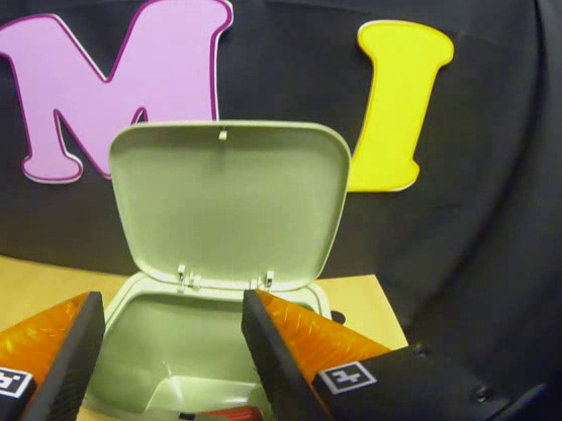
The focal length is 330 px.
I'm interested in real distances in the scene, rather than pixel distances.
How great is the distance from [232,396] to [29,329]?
17.23 inches

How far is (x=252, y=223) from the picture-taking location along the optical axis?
0.27 m

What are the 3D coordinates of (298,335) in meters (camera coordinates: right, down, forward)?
(0.010, 0.054, 0.118)

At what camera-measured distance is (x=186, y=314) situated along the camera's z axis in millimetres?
360

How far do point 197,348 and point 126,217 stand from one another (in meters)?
0.25

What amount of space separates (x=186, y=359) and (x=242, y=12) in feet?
1.73

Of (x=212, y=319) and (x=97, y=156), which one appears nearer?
(x=212, y=319)

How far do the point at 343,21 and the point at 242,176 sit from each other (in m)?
0.28

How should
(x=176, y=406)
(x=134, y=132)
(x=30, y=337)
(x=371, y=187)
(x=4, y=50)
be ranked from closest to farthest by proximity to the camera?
(x=30, y=337) < (x=134, y=132) < (x=4, y=50) < (x=176, y=406) < (x=371, y=187)

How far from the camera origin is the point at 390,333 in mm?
586

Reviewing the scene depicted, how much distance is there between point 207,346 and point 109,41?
1.533ft

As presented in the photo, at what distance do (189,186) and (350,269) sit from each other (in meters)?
0.51

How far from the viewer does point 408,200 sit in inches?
21.57

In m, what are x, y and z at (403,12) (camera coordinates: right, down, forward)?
(0.197, -0.278, 0.343)

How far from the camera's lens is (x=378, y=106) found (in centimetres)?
42.2

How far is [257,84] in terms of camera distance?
0.38m

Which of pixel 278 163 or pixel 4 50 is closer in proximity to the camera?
pixel 278 163

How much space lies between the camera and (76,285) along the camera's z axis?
0.60 m

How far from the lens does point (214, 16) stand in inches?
12.39

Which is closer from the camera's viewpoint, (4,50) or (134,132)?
(134,132)

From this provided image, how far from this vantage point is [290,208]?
26.4 cm

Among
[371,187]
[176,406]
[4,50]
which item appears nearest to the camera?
[4,50]

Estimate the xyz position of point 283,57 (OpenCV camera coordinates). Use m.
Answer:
(0.015, -0.210, 0.363)
